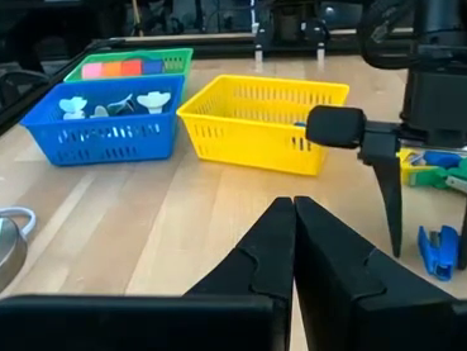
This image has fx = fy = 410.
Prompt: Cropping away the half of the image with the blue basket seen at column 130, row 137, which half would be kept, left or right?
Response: right

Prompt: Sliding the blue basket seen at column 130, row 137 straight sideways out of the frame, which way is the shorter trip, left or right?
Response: left

